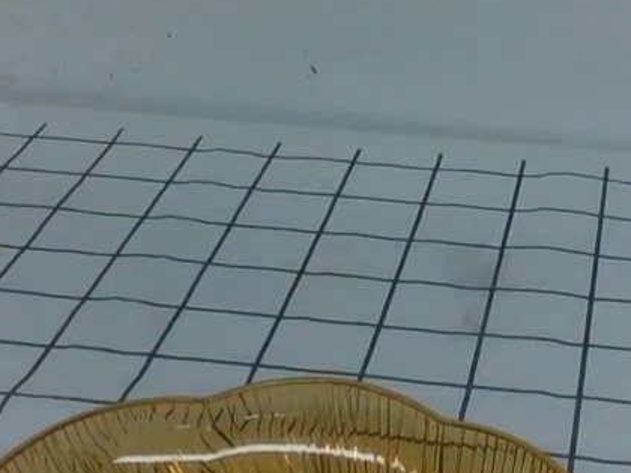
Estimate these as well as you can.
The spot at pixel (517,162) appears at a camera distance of 76.2cm.
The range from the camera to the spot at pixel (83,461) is 50.9cm.
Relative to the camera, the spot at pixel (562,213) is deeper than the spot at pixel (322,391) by 19.3cm.
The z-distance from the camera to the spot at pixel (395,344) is 61.6cm.
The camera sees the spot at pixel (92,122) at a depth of 82.5cm.
